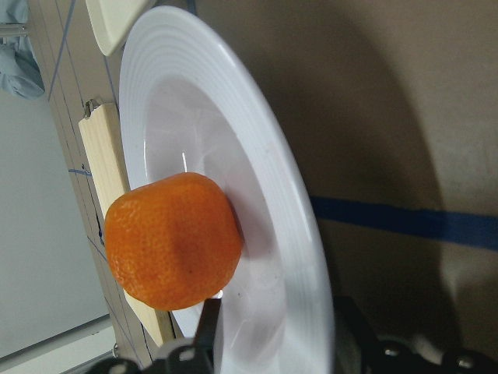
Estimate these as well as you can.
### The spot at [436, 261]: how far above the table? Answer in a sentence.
Relative to the table, the height of the spot at [436, 261] is 0.000 meters.

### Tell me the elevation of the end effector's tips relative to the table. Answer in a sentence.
The fingertips are 0.023 meters off the table.

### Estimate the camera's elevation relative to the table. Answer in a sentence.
The camera is 0.096 meters above the table.

